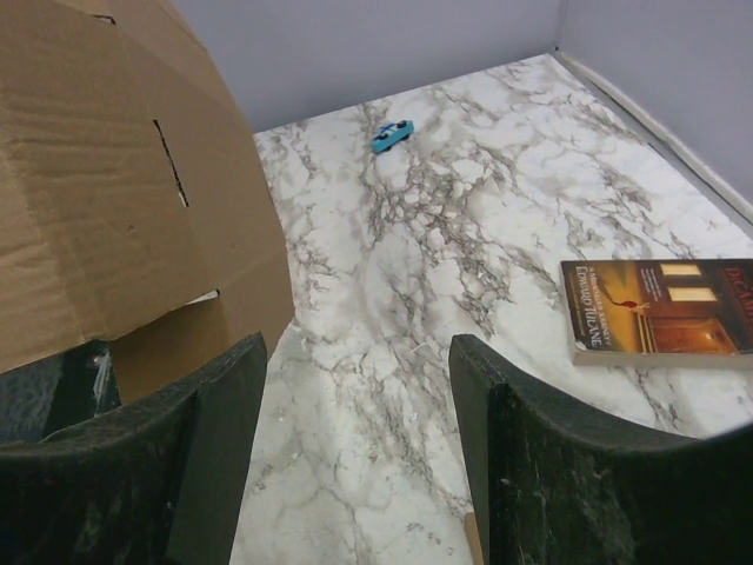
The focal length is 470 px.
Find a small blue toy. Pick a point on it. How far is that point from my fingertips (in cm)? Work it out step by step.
Where the fingertips would meet: at (357, 341), depth ≈ 14.9 cm
Small blue toy: at (391, 134), depth ≈ 73.7 cm
Forward = object depth − fingertip depth = 73.7 − 14.9 = 58.8 cm
Right of the fingertips ≈ 2.7 cm
Down from the fingertips ≈ -25.7 cm
Total distance = √(forward² + right² + down²) = √(58.8² + 2.7² + (-25.7)²) = 64.2 cm
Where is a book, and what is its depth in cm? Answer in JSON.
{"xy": [675, 312], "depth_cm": 46.0}
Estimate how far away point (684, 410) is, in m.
0.419
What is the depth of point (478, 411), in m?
0.113
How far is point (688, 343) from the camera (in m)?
0.434
